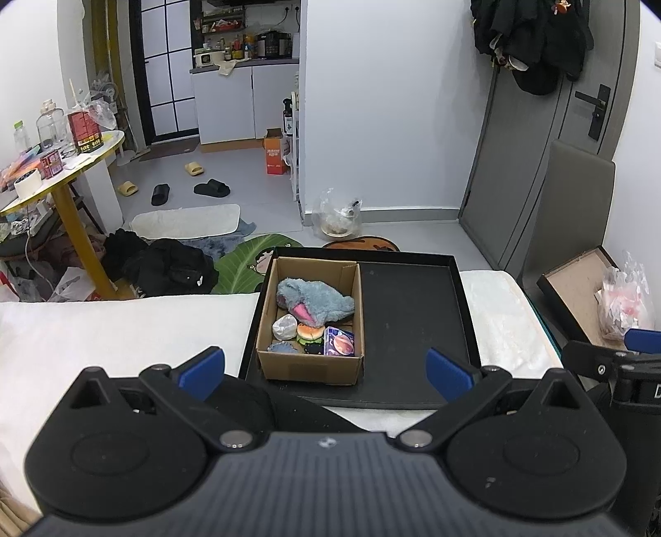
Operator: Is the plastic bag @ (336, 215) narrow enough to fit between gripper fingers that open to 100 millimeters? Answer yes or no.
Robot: No
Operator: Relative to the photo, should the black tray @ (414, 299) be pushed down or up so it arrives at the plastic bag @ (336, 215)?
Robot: Up
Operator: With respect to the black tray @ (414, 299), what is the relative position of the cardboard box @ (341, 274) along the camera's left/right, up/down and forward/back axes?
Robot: 151 millimeters left, then 49 millimeters up, then 51 millimeters back
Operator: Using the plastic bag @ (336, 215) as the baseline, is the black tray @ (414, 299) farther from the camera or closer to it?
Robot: Closer
